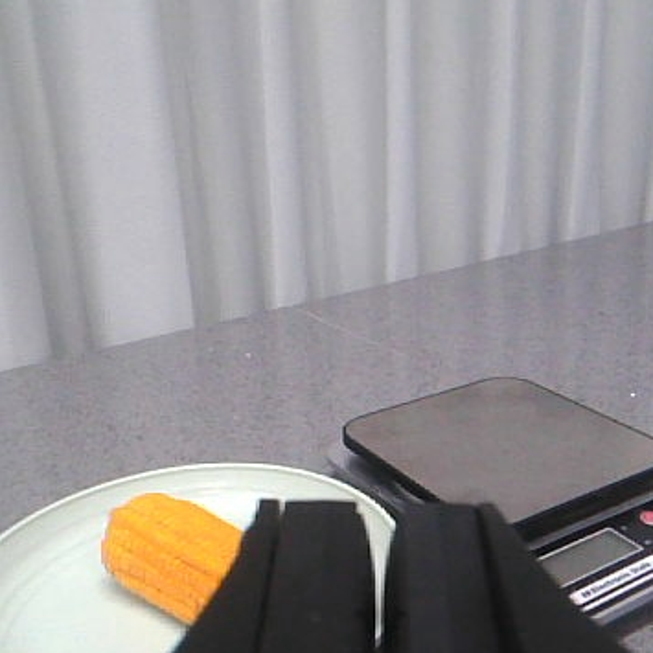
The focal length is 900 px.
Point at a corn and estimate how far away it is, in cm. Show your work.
Location: (170, 552)
Edges: (140, 595), (191, 503)
Size in the image = √((191 − 140)² + (595 − 503)²) = 105 px
Physical size ≈ 4.5 cm
Depth = focal length × physical size / size in the image = 900 × 4.5 / 105 = 38.6 cm
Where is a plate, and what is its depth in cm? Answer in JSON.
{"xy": [46, 644], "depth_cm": 39.5}
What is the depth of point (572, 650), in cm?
8.0
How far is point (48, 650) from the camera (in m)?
0.392
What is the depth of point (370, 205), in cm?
89.5
